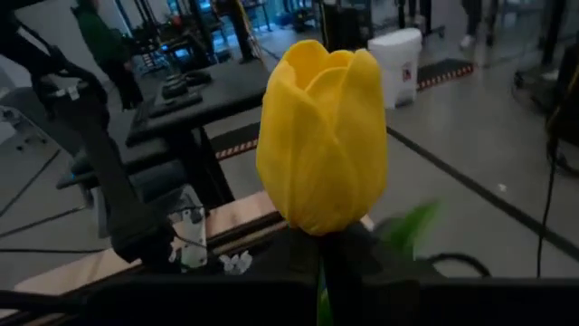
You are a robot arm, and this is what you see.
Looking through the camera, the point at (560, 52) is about 2.64 m away.
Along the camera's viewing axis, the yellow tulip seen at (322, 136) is 0.08 m out.
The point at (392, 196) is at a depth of 1.82 m.
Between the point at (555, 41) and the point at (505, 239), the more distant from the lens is the point at (555, 41).
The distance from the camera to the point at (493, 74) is 2.90 m.
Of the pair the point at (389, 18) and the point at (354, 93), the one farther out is the point at (389, 18).
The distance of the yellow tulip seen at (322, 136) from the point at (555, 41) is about 3.55 m.
